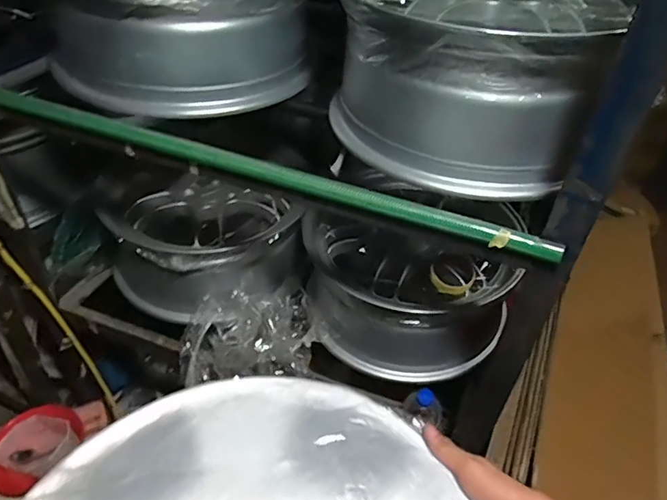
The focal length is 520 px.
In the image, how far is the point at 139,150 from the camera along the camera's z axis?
757mm

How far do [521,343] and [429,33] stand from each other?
1.416 ft

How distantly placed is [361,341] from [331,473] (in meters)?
0.521

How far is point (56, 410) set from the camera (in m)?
1.382

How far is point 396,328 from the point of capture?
101.0 centimetres

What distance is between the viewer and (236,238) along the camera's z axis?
110.8 cm

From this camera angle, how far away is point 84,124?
747 mm

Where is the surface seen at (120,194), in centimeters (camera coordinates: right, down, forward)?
(-50.8, -13.6, 127.1)

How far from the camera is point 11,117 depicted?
0.804 m

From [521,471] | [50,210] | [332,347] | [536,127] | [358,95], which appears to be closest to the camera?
[536,127]

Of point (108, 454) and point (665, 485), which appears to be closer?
point (108, 454)

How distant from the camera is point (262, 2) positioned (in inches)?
30.61

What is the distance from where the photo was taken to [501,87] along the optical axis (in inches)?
22.90

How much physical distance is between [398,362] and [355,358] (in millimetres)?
91

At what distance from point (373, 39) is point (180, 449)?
0.536 meters

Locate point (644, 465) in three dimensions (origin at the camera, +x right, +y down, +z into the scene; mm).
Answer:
(850, 585, 1394)

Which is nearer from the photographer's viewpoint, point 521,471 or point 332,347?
point 521,471

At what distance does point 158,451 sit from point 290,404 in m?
0.146

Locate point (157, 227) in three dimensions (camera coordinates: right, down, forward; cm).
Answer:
(-38.4, -5.3, 116.5)

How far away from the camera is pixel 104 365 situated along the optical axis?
1565 mm

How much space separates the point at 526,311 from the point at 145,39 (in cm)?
66.9

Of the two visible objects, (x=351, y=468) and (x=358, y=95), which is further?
(x=358, y=95)

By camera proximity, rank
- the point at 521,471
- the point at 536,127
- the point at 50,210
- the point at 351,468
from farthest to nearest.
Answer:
the point at 50,210 > the point at 521,471 > the point at 536,127 > the point at 351,468
